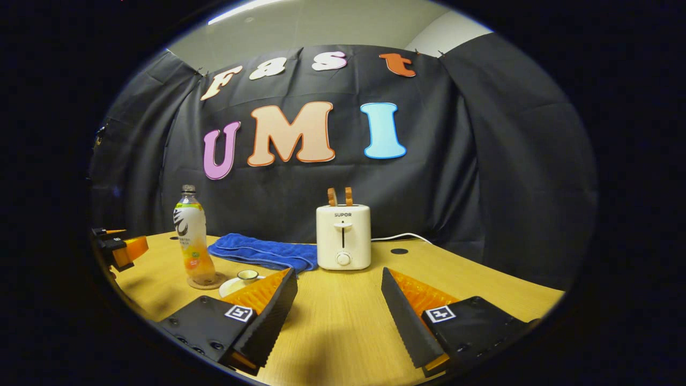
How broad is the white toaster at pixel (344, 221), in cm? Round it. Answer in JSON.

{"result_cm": 13}

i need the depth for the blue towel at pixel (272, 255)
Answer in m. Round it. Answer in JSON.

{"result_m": 0.42}

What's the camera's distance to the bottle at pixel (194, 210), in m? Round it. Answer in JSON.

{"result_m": 0.24}

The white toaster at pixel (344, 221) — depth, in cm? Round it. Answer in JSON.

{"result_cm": 39}

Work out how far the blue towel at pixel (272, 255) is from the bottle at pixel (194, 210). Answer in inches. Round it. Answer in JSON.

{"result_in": 10}

